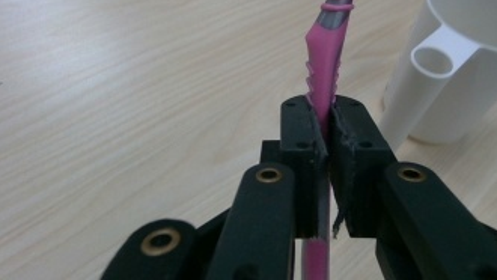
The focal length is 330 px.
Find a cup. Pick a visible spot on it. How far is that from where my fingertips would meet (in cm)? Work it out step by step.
Where the fingertips would meet: at (321, 121), depth ≈ 11.4 cm
Cup: at (482, 33), depth ≈ 23.6 cm
Forward = object depth - fingertip depth = 23.6 - 11.4 = 12.2 cm
Right of the fingertips ≈ 12.8 cm
Down from the fingertips ≈ -5.5 cm
Total distance = √(forward² + right² + down²) = √(12.2² + 12.8² + (-5.5)²) = 18.5 cm
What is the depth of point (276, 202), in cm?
5.8
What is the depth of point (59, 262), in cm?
17.2
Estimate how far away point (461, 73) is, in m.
0.19
